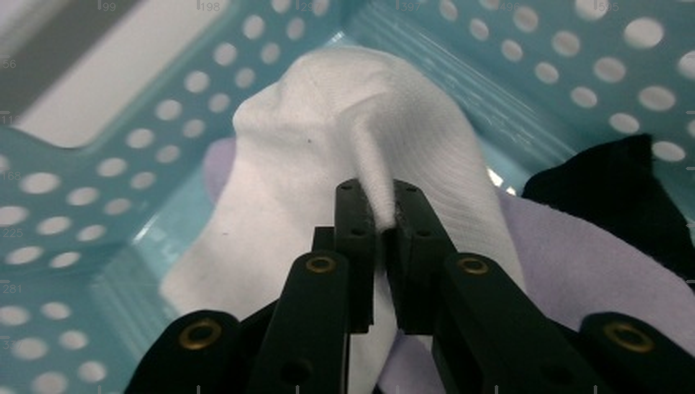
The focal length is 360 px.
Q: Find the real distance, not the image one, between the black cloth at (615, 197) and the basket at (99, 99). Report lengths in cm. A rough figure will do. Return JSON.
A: {"result_cm": 17}
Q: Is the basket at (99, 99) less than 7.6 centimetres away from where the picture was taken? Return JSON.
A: {"result": false}
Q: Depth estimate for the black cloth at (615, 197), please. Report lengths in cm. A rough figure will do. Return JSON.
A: {"result_cm": 11}
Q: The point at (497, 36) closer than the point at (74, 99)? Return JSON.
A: {"result": false}
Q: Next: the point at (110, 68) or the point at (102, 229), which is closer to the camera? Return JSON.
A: {"result": "point at (110, 68)"}
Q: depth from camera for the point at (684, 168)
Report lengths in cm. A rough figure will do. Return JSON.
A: {"result_cm": 11}
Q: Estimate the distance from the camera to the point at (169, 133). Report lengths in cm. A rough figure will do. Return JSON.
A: {"result_cm": 14}
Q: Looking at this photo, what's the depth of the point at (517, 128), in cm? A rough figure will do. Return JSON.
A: {"result_cm": 14}
